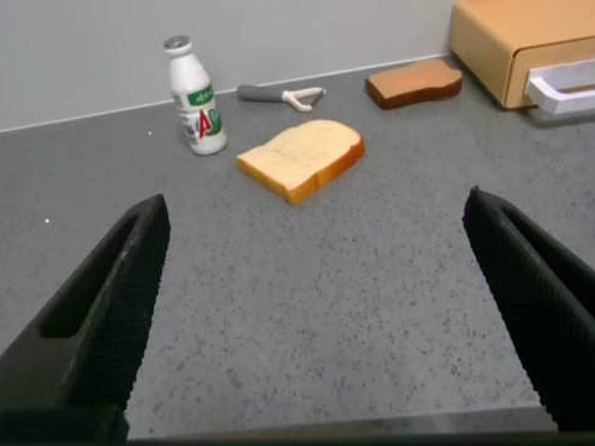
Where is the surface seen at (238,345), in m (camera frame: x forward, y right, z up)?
(0.313, -0.046, -0.096)

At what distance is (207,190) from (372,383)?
0.968 feet

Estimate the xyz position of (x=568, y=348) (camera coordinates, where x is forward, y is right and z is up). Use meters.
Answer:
(0.078, 0.052, -0.024)

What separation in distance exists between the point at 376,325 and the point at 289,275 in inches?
3.50

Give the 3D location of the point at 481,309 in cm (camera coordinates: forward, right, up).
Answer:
(30.7, 13.9, -6.5)

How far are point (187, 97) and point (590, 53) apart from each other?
1.518 feet

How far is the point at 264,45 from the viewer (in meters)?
0.641

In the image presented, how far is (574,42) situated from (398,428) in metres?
0.450

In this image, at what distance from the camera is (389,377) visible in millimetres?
278

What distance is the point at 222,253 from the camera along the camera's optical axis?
0.392 m

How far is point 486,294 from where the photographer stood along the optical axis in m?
0.315

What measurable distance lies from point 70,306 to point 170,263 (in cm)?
32.6

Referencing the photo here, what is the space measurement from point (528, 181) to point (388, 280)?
0.621 feet

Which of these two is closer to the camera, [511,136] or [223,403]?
[223,403]

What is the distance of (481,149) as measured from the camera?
0.456 m

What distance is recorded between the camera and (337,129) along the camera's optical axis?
49.5 cm

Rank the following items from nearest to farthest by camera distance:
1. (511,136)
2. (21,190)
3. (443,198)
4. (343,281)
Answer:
(343,281) → (443,198) → (511,136) → (21,190)

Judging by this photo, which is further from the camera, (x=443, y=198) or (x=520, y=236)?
(x=443, y=198)

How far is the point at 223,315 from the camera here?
33.6 cm

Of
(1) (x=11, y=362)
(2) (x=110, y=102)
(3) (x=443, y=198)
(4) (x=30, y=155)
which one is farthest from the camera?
(2) (x=110, y=102)

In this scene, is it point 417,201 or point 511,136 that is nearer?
point 417,201

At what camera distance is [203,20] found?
0.613 m

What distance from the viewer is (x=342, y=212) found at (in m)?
0.411
